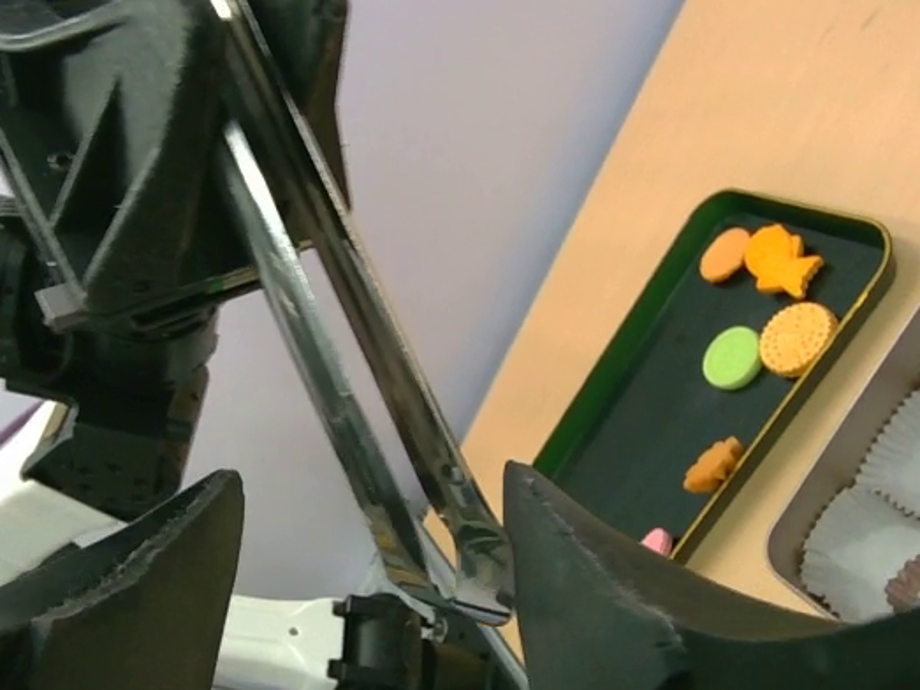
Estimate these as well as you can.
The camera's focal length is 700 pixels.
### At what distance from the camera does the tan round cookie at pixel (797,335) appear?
The camera sees the tan round cookie at pixel (797,335) at a depth of 42.3 cm.

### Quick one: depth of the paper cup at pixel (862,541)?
Looking through the camera, the paper cup at pixel (862,541) is about 33.8 cm away.

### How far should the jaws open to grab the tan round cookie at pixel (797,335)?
The real-world width of the tan round cookie at pixel (797,335) is close to 4.7 cm.

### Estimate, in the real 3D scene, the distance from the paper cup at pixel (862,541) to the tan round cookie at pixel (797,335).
The Euclidean distance from the paper cup at pixel (862,541) to the tan round cookie at pixel (797,335) measures 13.8 cm.

